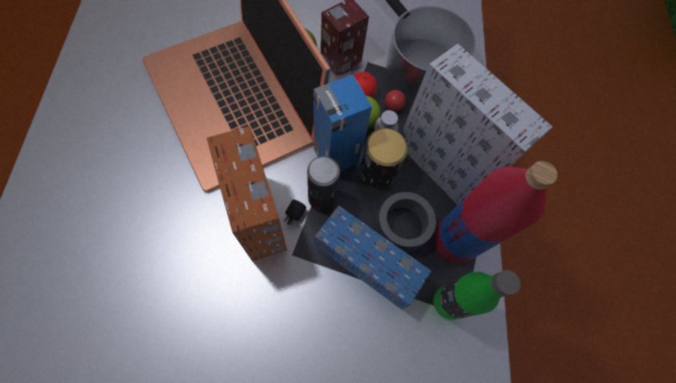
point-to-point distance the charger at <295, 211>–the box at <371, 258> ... 167 mm.
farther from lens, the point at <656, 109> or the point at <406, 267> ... The point at <656, 109>.
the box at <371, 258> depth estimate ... 670 mm.
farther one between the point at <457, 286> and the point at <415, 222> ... The point at <415, 222>.
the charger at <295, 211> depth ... 735 mm.
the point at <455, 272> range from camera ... 739 mm.
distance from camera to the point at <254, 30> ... 850 mm.
